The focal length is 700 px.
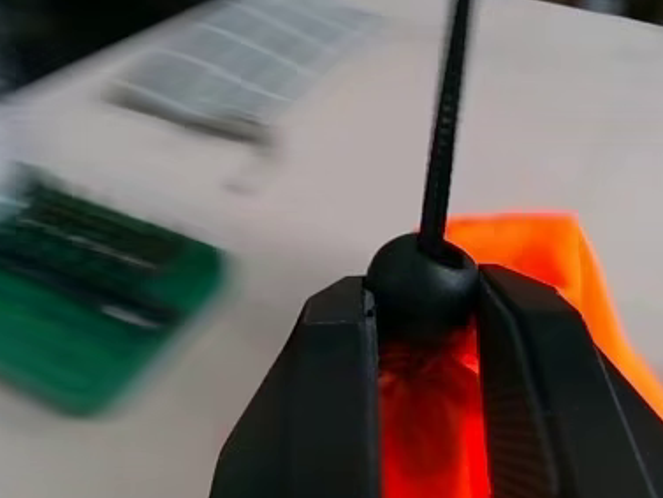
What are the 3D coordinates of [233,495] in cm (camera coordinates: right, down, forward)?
(-0.9, 2.3, 6.4)

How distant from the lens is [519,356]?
7.5 cm

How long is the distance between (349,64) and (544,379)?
47.4 centimetres

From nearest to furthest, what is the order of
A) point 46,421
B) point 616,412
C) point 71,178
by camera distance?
point 616,412, point 46,421, point 71,178

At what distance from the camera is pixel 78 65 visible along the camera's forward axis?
52.4cm

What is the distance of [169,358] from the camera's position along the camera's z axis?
0.298 m

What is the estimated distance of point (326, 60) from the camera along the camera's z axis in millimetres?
513

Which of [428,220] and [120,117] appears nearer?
[428,220]

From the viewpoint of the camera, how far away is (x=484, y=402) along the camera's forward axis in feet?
0.291

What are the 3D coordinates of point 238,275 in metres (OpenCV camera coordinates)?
(-0.045, 0.013, 0.337)

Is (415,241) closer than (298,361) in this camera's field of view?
No

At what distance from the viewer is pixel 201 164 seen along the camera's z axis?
0.416 m

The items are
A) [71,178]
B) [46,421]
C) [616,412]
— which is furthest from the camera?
[71,178]

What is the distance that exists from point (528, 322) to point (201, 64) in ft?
1.432

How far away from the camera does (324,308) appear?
0.289 ft

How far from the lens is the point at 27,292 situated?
1.034ft

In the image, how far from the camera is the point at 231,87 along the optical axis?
1.505 ft

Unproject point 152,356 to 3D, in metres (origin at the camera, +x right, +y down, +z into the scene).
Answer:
(-0.075, 0.045, 0.295)

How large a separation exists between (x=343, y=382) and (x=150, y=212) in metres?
0.322

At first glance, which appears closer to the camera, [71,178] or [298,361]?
[298,361]

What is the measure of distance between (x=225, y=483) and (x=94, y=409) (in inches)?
9.17

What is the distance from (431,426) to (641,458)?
0.133 feet
